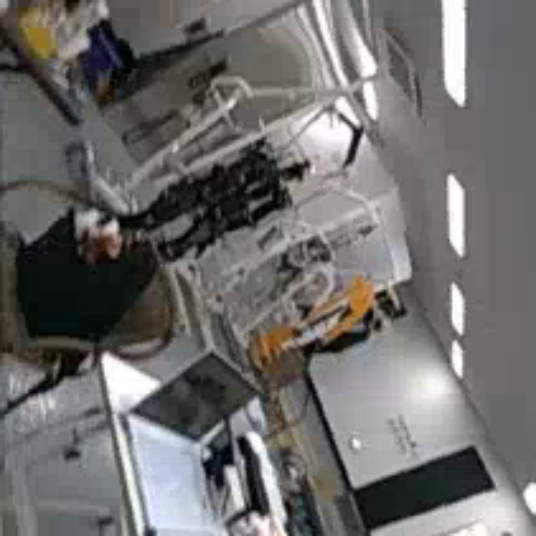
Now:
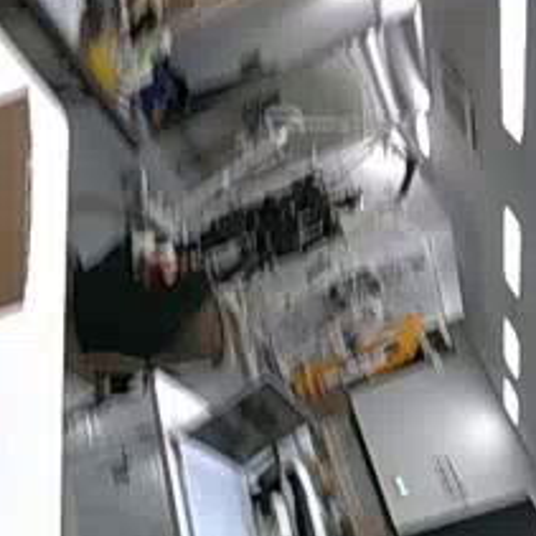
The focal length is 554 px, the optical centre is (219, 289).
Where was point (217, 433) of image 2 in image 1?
[168, 410]
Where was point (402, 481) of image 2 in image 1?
[356, 437]
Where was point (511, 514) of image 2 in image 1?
[459, 464]
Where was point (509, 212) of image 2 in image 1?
[453, 179]
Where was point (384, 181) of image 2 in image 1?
[332, 148]
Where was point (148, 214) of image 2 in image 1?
[96, 187]
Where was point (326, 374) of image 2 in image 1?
[280, 338]
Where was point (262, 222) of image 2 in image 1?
[211, 191]
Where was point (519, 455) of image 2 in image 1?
[465, 410]
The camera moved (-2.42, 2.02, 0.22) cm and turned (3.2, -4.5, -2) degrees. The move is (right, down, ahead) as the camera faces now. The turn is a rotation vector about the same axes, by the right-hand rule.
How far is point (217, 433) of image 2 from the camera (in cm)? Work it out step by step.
Match in image 1: (168, 410)
Lens distortion: small
Without the rotation = (168, 410) rotated by (-3.2, 4.5, 2) degrees = (206, 441)
Parallax in x = 206 - 217 = -11 px
Pixels from centre = 206 - 219 = -13 px
Depth = (focal length * move right - pixels from centre * move ahead) / parallax = (554 * (-2.42) - (-13) * 0.22) / (-11) = (-1340.68 - (-2.86)) / (-11) = -1337.82 / (-11) = 121.6 cm
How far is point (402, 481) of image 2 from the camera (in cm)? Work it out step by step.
Match in image 1: (356, 437)
Lens distortion: small
Without the rotation = (356, 437) rotated by (-3.2, 4.5, 2) degrees = (400, 480)
Parallax in x = 400 - 402 = -2 px, too small to triangulate
Depth by eye: about 889.6 cm
